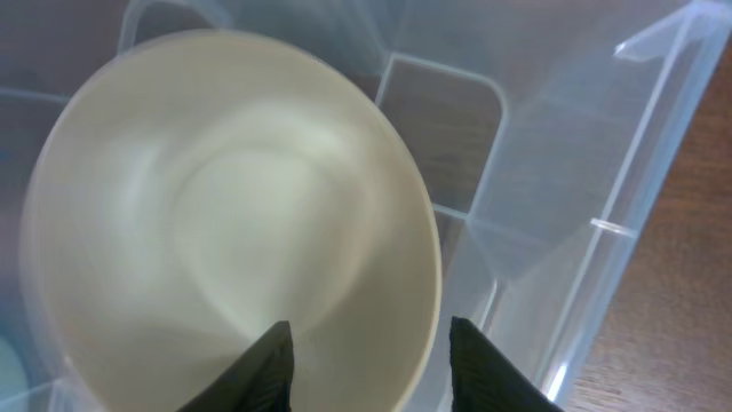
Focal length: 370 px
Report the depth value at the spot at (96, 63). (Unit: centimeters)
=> 24.6
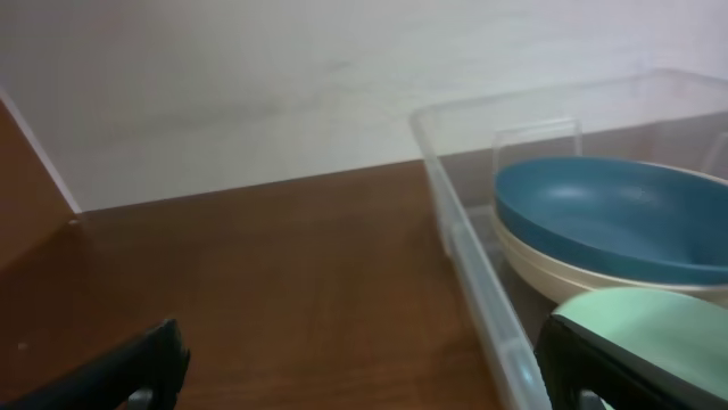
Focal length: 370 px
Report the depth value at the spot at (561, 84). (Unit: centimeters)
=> 57.0
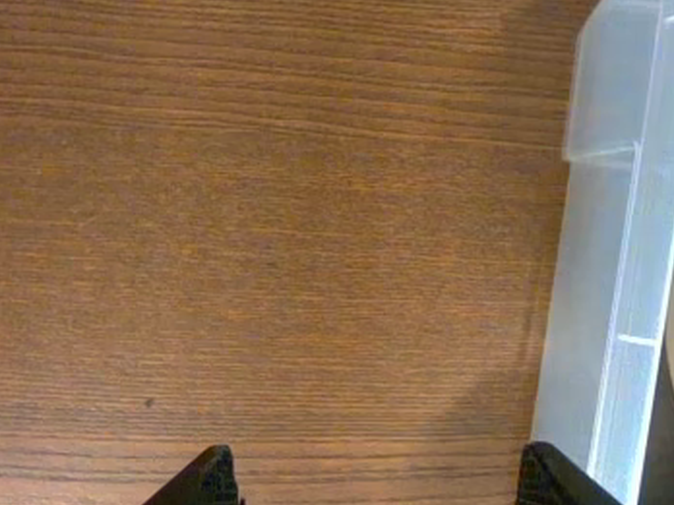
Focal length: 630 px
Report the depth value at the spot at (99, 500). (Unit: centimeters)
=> 29.7
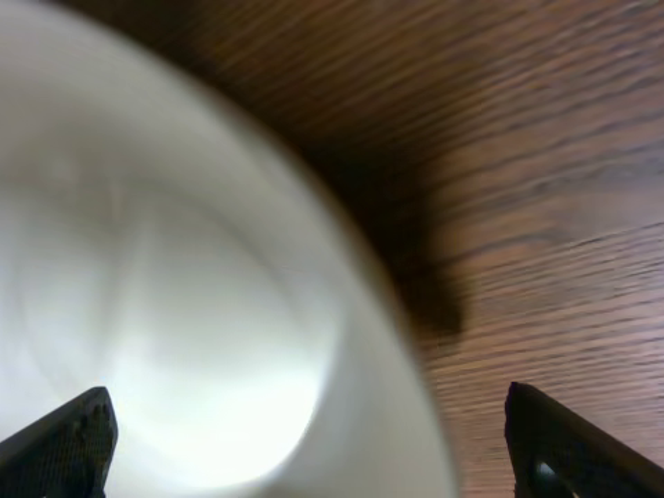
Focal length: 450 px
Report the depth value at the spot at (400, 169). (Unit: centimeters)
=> 10.4
